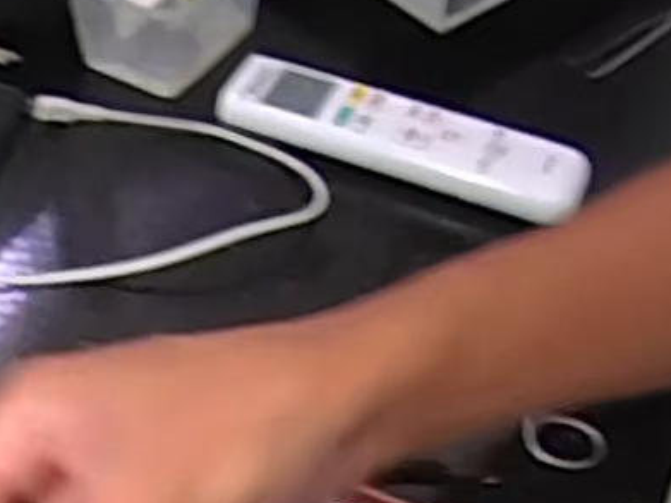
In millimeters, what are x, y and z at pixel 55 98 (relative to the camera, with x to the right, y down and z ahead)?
(-130, -71, 531)

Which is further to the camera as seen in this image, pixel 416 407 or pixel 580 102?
pixel 580 102

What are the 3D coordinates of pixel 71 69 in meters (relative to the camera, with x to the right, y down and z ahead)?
(-0.137, -0.094, 0.595)

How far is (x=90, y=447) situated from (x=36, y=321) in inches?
6.76

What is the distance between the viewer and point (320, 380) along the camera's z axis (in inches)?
11.77

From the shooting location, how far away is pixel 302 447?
11.55 inches

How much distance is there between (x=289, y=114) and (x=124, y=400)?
28.6 centimetres

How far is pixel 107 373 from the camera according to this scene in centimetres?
30.2

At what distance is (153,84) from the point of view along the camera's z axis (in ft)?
1.974

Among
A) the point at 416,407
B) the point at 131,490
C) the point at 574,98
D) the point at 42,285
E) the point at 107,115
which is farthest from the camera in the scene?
the point at 574,98

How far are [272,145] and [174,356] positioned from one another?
27.6cm

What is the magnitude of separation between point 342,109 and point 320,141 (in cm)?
1.9

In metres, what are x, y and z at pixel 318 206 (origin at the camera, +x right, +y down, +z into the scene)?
(-0.008, -0.020, 0.505)

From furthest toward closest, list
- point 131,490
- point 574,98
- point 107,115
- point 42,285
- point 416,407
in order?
point 574,98, point 107,115, point 42,285, point 416,407, point 131,490

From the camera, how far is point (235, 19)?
2.034ft

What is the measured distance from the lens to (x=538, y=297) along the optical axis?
1.113 ft

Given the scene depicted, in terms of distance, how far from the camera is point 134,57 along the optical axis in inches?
24.07

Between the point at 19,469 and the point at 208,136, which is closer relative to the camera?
the point at 19,469

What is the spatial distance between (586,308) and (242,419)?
12.0 centimetres

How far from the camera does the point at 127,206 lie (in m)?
0.525

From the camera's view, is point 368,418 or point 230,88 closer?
point 368,418

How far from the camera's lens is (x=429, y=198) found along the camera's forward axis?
55.5 cm

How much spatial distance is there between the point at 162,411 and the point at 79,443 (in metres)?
0.023
